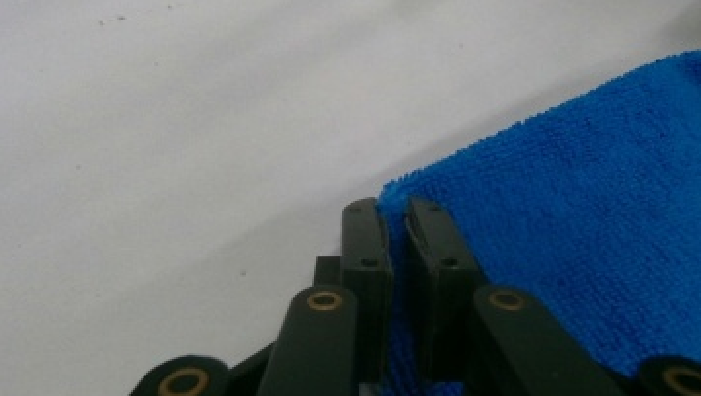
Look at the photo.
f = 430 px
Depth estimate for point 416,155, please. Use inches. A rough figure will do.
5 in

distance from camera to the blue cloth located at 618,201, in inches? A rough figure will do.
4 in

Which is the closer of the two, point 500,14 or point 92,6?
Point 92,6

